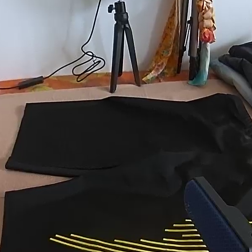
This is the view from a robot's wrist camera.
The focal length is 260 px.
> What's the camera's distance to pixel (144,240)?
Approx. 27.3 centimeters.
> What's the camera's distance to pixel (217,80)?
Approx. 62.6 centimeters.
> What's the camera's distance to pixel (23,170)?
Approx. 35.2 centimeters.
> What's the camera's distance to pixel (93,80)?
Approx. 62.0 centimeters.
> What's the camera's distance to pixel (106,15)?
Approx. 58.1 centimeters.
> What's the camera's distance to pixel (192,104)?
Approx. 49.0 centimeters.
